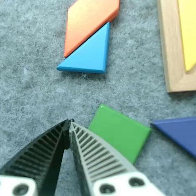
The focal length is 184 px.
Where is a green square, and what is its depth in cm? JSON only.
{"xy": [120, 132], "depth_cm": 11.9}
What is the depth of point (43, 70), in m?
0.139
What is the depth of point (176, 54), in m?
0.115
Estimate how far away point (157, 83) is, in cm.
12.4
